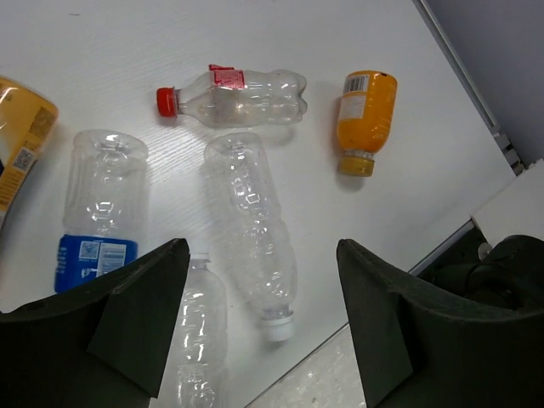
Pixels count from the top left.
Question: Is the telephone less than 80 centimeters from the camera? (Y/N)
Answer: not in frame

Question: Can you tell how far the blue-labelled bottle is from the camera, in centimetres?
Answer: 30.7

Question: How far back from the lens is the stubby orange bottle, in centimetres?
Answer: 37.6

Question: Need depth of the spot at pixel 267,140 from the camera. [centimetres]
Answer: 40.0

